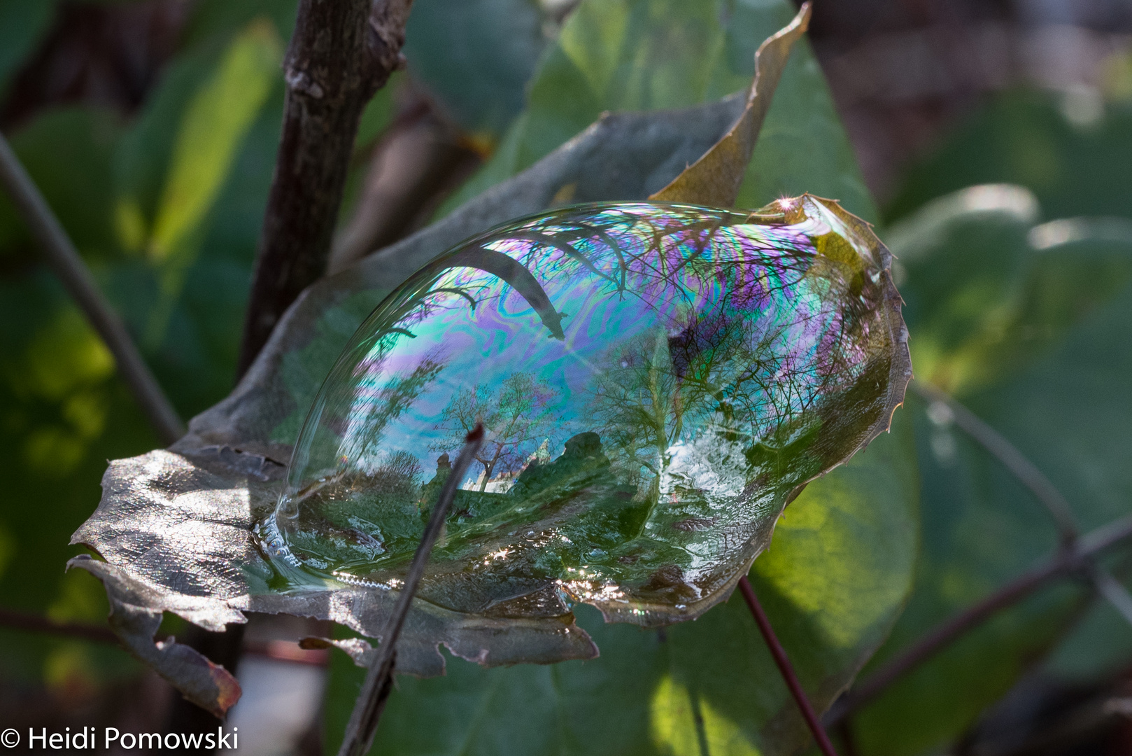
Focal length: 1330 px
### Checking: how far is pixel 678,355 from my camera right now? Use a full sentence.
Pixel 678,355 is at a depth of 0.115 meters.

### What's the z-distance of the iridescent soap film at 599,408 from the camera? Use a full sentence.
From the lens, the iridescent soap film at 599,408 is about 0.114 meters away.

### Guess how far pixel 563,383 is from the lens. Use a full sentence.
The camera's distance to pixel 563,383 comes out to 0.115 meters.

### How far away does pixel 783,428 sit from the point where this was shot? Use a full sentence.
Seen from the camera, pixel 783,428 lies at a depth of 0.115 meters.

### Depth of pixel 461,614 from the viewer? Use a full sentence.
Looking through the camera, pixel 461,614 is about 0.115 meters away.

